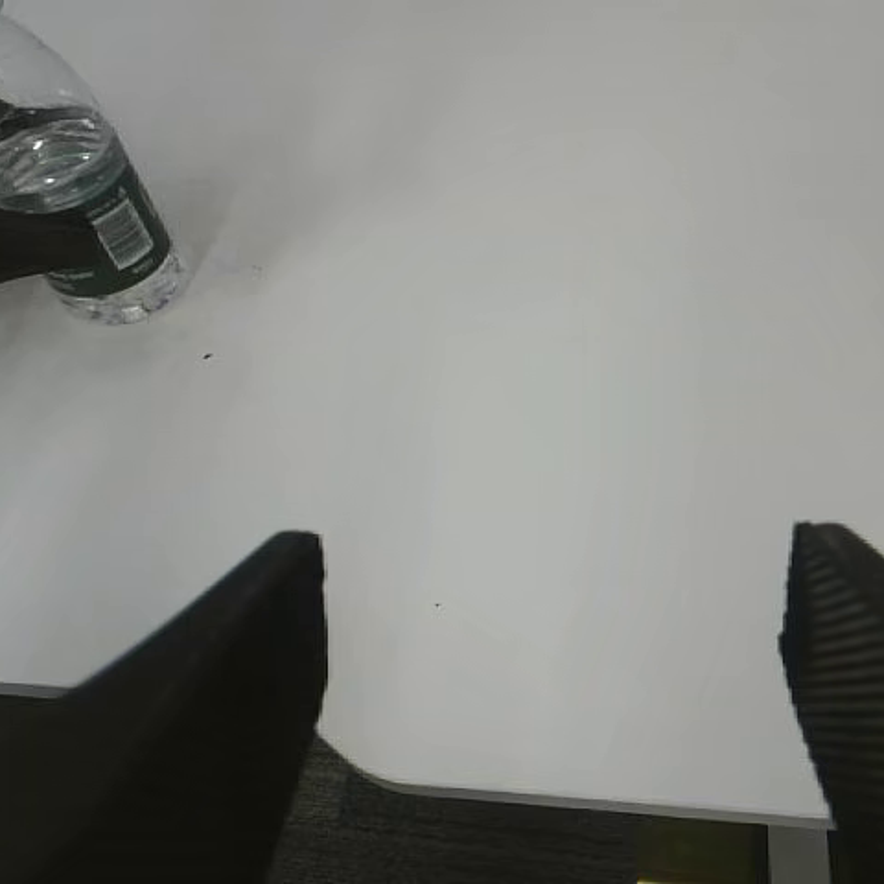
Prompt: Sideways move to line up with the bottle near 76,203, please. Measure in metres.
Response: left: 0.205

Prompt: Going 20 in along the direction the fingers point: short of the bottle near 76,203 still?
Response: No

